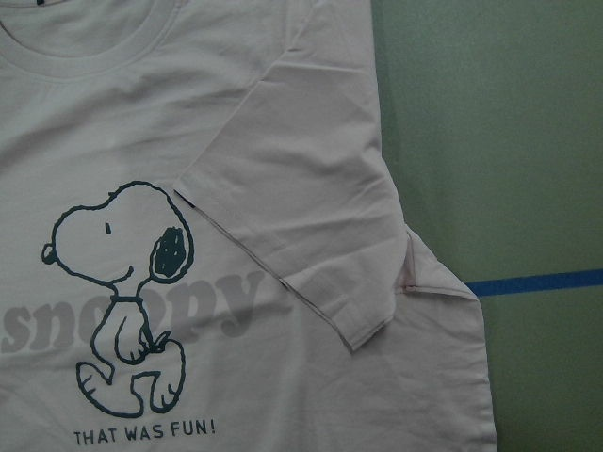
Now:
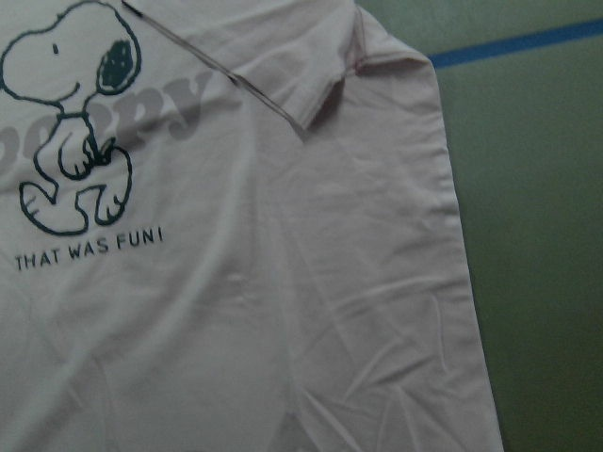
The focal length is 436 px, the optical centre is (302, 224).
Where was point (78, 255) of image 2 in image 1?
[135, 437]
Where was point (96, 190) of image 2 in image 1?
[151, 377]
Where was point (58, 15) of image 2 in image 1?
[110, 193]
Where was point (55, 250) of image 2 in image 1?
[112, 429]
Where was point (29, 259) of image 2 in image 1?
[88, 435]
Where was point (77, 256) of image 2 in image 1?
[134, 438]
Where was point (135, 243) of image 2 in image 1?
[188, 432]
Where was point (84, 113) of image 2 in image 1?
[138, 298]
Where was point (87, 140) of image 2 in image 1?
[142, 331]
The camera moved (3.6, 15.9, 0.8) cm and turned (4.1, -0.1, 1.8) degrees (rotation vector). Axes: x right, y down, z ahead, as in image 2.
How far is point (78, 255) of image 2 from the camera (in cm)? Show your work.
Match in image 1: (135, 437)
Lens distortion: small
Corrected for the turn = (135, 437) rotated by (-4.1, 0.1, -1.8) degrees = (137, 482)
Parallax in y = 482 − 255 = 227 px
Pixels from centre = 482 − 224 = 258 px
Depth = (focal length × move down − pixels from centre × move ahead) / parallax = (436 × 15.9 − 258 × 0.8) / 227 = (6932.4 − 206.4) / 227 = 6726 / 227 = 29.6 cm
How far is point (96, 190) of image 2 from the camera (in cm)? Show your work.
Match in image 1: (151, 377)
Lens distortion: small
Corrected for the turn = (151, 377) rotated by (-4.1, 0.1, -1.8) degrees = (153, 418)
Parallax in y = 418 − 190 = 228 px
Pixels from centre = 418 − 224 = 194 px
Depth = (focal length × move down − pixels from centre × move ahead) / parallax = (436 × 15.9 − 194 × 0.8) / 228 = (6932.4 − 155.2) / 228 = 6777.2 / 228 = 29.7 cm
